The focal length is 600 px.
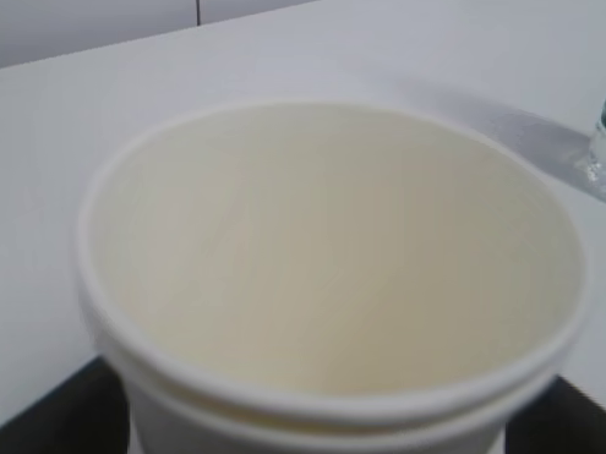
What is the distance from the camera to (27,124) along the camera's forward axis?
0.283 metres

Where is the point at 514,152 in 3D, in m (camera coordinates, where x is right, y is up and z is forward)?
(0.102, 0.036, 0.290)

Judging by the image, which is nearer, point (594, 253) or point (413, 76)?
point (594, 253)

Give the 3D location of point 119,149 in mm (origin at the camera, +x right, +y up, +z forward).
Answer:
(-81, 34, 268)

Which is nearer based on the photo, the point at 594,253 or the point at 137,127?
the point at 594,253

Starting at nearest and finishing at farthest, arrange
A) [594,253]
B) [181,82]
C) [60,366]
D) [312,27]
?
[60,366], [594,253], [181,82], [312,27]

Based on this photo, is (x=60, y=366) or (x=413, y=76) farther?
(x=413, y=76)

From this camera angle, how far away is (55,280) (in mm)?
197

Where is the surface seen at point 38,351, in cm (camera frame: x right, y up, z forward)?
(-7.5, -3.5, 17.3)

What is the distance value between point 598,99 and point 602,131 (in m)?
0.105

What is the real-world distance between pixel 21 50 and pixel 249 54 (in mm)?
134

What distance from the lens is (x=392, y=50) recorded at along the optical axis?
0.399 metres

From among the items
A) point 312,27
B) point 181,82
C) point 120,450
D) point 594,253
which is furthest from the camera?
point 312,27

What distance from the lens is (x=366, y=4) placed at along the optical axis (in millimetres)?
488

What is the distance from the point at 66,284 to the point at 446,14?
389 millimetres

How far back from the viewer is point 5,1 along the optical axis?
34.5 centimetres

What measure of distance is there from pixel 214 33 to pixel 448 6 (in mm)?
208

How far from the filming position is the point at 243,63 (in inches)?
14.34

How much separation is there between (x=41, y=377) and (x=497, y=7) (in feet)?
1.536

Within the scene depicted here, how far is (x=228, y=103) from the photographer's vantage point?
316 mm

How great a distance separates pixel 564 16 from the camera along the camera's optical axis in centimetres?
49.6

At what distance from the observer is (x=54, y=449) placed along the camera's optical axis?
8.9cm

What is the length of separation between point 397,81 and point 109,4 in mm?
190
